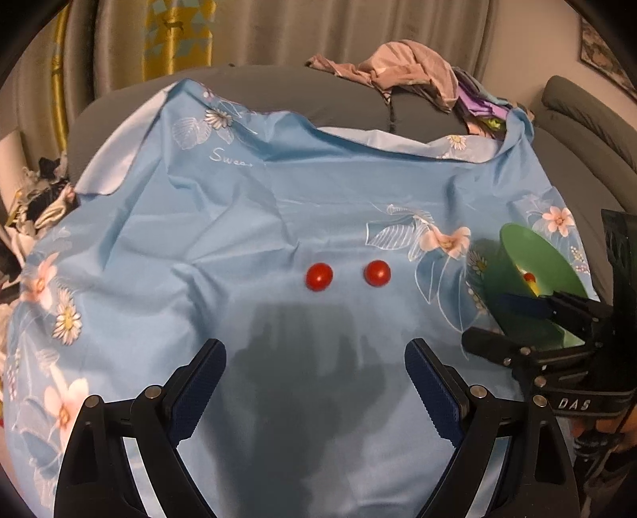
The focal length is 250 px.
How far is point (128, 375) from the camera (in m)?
0.153
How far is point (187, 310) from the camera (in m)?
0.176
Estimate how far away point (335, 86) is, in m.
0.425
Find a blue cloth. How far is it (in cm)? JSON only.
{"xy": [226, 200], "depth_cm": 30.9}
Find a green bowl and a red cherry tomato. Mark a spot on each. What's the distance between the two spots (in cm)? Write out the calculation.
Green bowl: at (525, 249), depth ≈ 28.9 cm
Red cherry tomato: at (377, 272), depth ≈ 25.1 cm
Offset in the image plane ≈ 27.6 cm
Depth offset = 28.9 - 25.1 = 3.8 cm
Straight-line distance = √(offset in the image plane² + depth offset²) = √(27.6² + 3.8²) = 27.9 cm
